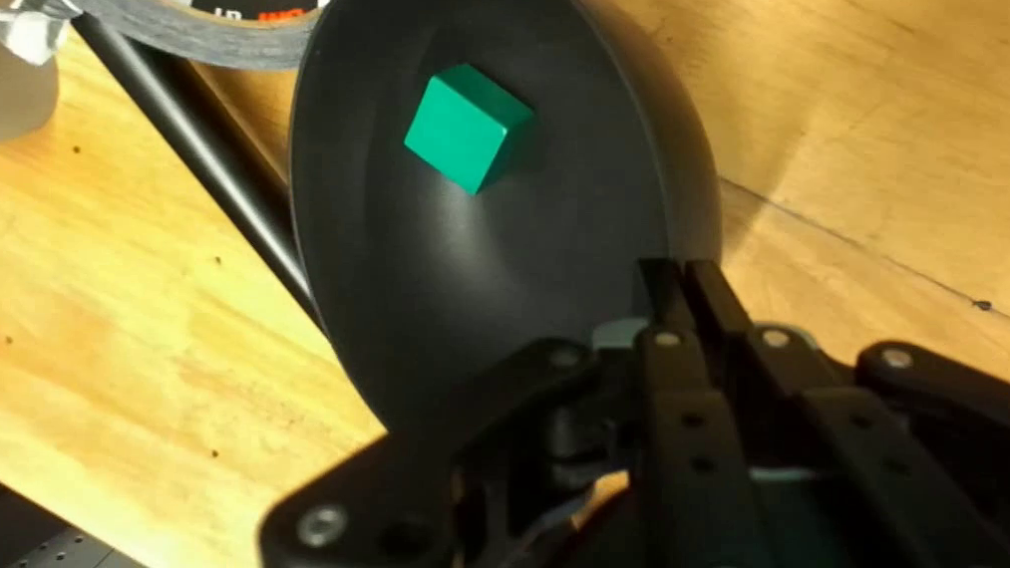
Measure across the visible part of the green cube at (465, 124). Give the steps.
Real span ≈ 3.5 cm
Edges: (435, 167), (496, 83)
Span in the image = √((496 − 435)² + (167 − 83)²) = 104 px
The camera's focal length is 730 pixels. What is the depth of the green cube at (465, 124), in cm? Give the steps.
Depth = focal length × real span / span in the image = 730 × 3.5 / 104 = 24.6 cm
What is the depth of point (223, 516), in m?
0.470
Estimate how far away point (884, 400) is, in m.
0.114
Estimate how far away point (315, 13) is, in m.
0.249
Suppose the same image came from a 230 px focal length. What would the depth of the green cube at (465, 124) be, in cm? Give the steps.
Depth = focal length × real span / span in the image = 230 × 3.5 / 104 = 7.7 cm
